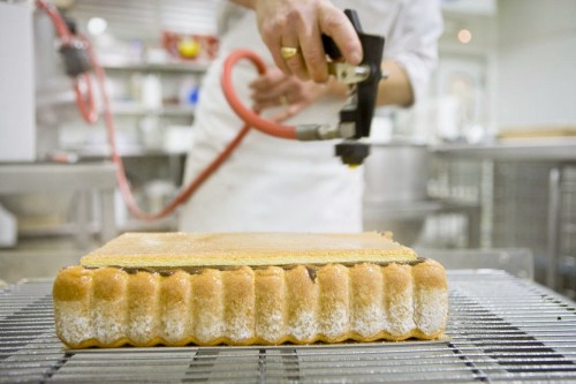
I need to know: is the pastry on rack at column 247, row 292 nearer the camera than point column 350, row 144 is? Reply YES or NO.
YES
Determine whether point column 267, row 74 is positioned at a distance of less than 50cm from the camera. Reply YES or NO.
NO
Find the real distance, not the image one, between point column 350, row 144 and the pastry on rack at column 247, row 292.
Going straight from point column 350, row 144 to the pastry on rack at column 247, row 292 covers 158mm.
